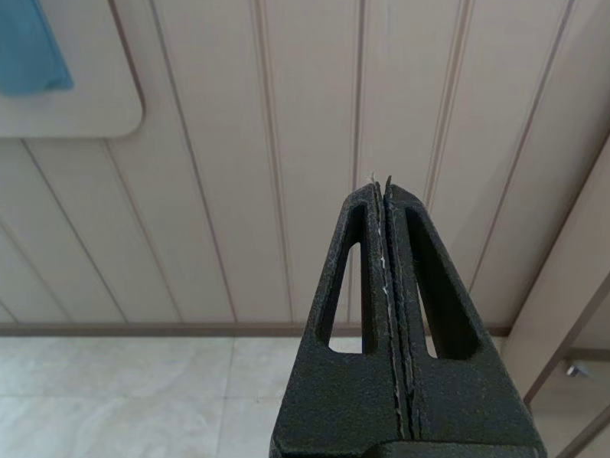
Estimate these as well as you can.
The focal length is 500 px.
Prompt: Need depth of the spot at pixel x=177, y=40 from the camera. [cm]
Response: Roughly 60.4 centimetres

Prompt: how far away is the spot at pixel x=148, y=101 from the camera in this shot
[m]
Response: Roughly 0.669 metres

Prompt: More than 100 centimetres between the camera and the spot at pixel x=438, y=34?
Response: No

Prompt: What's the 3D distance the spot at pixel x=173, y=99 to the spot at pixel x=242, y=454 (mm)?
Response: Roughly 650 millimetres

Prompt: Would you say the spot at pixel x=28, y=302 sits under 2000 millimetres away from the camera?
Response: Yes

